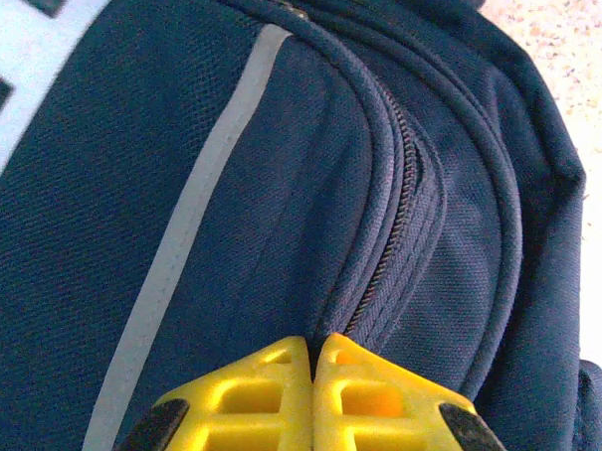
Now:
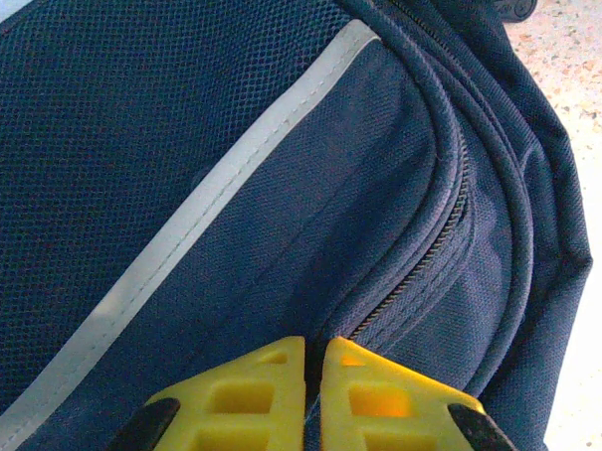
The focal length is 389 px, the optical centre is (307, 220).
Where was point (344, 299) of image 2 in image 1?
moved
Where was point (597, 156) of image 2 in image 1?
out of view
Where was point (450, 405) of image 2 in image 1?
on the gripper
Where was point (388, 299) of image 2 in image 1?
moved
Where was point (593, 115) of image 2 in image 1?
out of view
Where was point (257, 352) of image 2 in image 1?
on the gripper
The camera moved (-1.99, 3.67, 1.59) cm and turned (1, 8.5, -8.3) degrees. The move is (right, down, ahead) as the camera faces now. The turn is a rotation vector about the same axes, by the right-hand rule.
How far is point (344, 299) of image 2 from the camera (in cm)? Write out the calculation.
Match in image 1: it moved, so can't triangulate
Depth by eye ≈ 9.8 cm
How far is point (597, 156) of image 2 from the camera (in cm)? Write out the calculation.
Match in image 1: out of view, so can't triangulate
Depth by eye ≈ 16.8 cm
